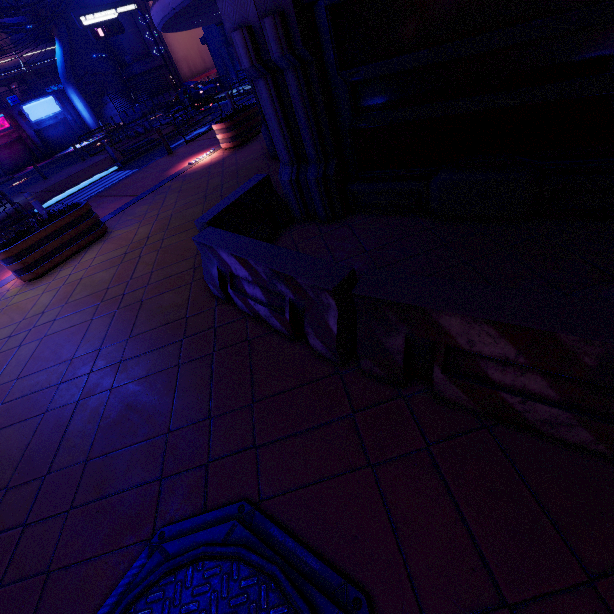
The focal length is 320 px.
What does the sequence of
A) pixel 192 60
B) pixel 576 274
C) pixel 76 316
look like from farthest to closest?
pixel 192 60, pixel 76 316, pixel 576 274

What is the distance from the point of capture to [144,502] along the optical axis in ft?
8.75

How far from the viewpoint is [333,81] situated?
4218 millimetres

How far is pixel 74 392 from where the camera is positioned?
13.1 feet

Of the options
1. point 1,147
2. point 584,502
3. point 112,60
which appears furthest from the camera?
point 112,60

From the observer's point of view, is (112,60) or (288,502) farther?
(112,60)

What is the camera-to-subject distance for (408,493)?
2167 mm

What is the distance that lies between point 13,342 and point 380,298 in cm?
638

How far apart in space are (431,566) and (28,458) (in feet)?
13.2

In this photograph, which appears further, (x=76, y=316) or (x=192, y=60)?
(x=192, y=60)

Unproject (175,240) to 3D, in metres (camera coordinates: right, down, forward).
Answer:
(-2.73, -1.37, 6.63)

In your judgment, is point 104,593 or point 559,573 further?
point 104,593

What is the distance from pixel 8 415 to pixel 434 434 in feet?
16.5

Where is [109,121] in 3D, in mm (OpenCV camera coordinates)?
(-23056, -21594, 37380)

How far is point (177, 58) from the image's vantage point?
39879 millimetres

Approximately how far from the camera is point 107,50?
118ft

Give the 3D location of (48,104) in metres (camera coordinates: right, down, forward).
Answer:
(-27.36, -21.38, 33.89)

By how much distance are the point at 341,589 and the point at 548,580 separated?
3.66ft

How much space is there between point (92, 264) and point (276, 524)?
7016mm

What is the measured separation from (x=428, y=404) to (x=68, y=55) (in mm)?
47993

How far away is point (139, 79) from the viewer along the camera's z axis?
119 ft

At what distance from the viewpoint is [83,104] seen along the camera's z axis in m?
34.9

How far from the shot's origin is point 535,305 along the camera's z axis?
1.92m
